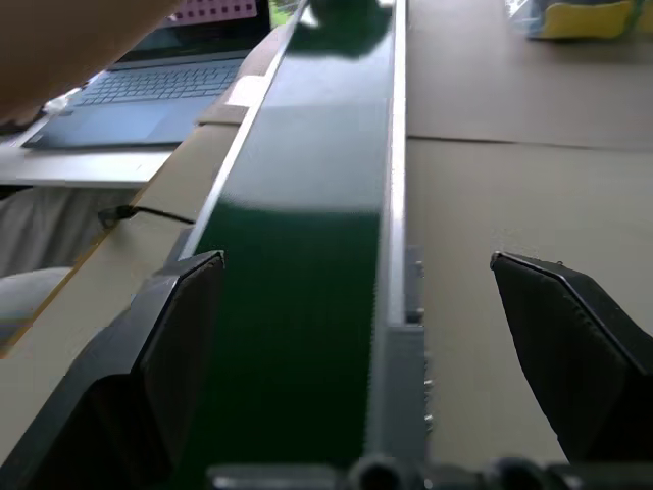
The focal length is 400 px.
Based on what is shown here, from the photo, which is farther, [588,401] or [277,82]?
[277,82]

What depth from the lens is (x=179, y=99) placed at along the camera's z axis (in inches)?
21.63

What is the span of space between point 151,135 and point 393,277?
18.01 inches

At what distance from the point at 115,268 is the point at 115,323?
0.22m

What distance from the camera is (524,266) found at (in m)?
0.09

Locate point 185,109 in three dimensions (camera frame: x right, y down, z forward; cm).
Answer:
(-18.6, -18.1, 52.7)

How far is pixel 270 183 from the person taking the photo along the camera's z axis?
0.22m

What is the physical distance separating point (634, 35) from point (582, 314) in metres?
0.42

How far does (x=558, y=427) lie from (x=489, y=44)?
1.341 ft

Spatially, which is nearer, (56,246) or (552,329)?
(552,329)

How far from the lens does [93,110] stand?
58.8 centimetres

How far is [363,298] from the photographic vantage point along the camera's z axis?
0.529 ft

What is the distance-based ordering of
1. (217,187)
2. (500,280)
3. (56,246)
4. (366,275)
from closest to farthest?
(500,280) → (366,275) → (217,187) → (56,246)

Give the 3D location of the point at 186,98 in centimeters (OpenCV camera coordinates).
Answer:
(-19.2, -20.3, 54.7)

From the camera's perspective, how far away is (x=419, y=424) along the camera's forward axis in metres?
0.12

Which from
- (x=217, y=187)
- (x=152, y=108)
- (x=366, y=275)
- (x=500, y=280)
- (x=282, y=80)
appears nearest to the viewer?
(x=500, y=280)

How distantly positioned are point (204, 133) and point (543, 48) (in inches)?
12.74

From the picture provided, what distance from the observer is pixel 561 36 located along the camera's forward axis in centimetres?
37.0

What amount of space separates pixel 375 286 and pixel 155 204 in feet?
0.68

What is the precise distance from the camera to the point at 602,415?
6.4 cm

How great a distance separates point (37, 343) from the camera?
231 millimetres

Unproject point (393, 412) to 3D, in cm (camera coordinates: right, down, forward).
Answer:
(2.0, 5.1, 12.2)

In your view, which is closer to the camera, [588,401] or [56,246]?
[588,401]
